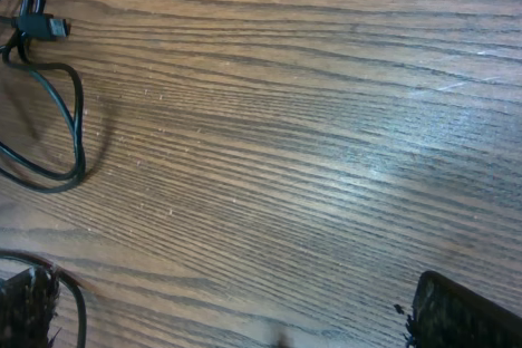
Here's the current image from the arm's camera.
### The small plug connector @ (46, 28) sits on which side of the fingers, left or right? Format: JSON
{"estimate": "left"}

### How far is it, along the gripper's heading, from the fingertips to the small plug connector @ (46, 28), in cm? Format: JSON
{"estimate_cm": 20.9}

